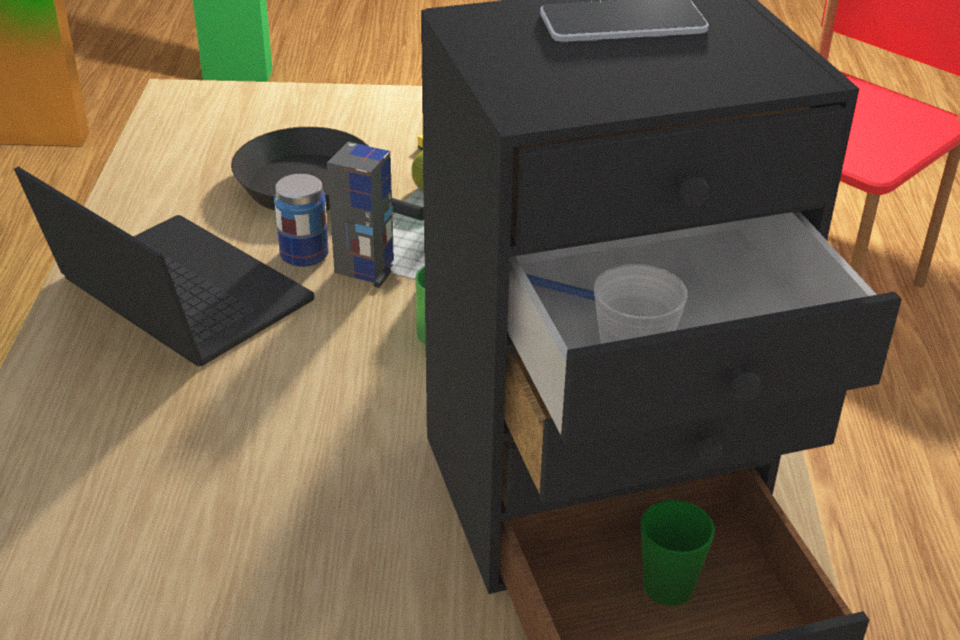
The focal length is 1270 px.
Operator: Estimate the distance between the camera and the laptop @ (142, 282). Reply in plain English.
Robot: In this image, the depth of the laptop @ (142, 282) is roughly 5.7 ft.
Operator: Estimate how far the jar @ (301, 220) lies from the box @ (361, 210) in the physical scene. Reply in plain English.
Robot: distance from the box @ (361, 210) to the jar @ (301, 220) is roughly 0.4 ft
Operator: I want to know how far the surface at (811, 469) is from the camera. Reply in plain English.
Robot: Looking through the camera, the surface at (811, 469) is about 8.7 ft away.
Operator: Guess how far the cup @ (678, 534) is from the lens. Reply in plain English.
Robot: The cup @ (678, 534) appears at a camera distance of 4.7 ft.
